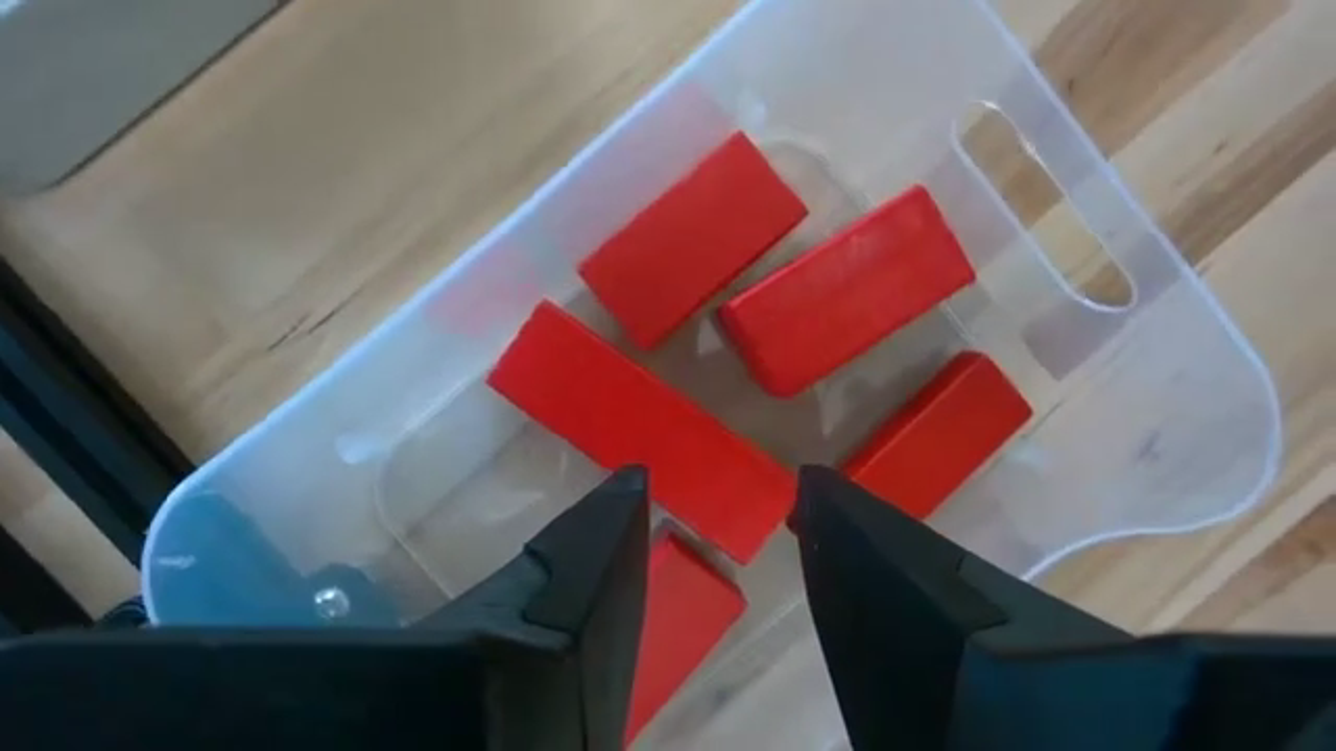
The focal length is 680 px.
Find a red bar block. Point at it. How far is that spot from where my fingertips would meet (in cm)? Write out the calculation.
Where the fingertips would meet: at (735, 499), depth ≈ 11.0 cm
Red bar block: at (689, 243), depth ≈ 17.8 cm
Ahead = object depth - fingertip depth = 17.8 - 11.0 = 6.8 cm
Right of the fingertips ≈ -0.6 cm
Down from the fingertips ≈ -5.6 cm
Total distance = √(ahead² + right² + down²) = √(6.8² + (-0.6)² + (-5.6)²) = 8.8 cm
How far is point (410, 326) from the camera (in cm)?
19.8
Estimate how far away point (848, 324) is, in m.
0.177
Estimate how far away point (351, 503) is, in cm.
20.0
